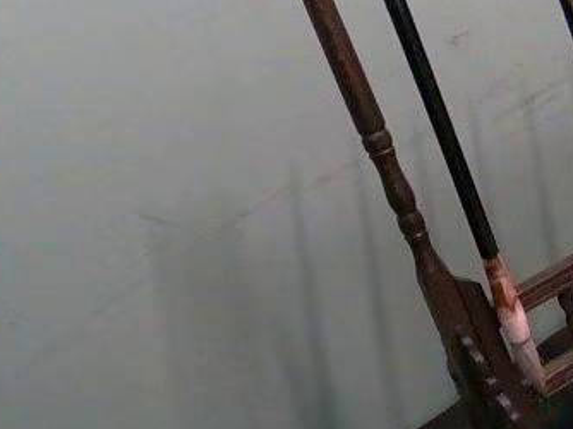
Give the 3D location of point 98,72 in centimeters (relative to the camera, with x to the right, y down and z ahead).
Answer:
(-8.8, -6.7, 32.5)

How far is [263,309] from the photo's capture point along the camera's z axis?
35.4cm

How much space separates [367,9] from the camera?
0.35 metres

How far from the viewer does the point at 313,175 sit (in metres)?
0.35

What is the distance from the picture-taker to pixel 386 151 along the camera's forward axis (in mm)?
232

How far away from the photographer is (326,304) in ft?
1.18

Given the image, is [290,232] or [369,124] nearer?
[369,124]

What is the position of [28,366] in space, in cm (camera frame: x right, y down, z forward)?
(-11.9, 7.0, 33.3)

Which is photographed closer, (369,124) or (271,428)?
(369,124)

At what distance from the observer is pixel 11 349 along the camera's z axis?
331 mm

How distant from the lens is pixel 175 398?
0.35 metres

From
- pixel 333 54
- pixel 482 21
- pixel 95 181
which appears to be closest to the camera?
pixel 333 54

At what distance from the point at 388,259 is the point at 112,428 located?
0.528 ft

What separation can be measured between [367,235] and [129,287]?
12.2cm

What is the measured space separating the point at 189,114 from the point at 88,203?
0.208 feet

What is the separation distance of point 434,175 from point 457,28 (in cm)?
8.4

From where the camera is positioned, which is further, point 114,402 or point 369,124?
point 114,402

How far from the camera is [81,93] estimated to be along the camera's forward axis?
32.4 cm

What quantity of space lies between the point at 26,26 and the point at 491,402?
256 millimetres

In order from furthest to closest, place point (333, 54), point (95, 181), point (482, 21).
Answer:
point (482, 21)
point (95, 181)
point (333, 54)

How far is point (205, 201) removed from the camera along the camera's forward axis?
342 mm

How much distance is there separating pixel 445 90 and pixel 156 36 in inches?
6.09

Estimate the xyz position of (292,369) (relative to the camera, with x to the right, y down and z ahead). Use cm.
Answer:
(0.4, 8.1, 36.0)
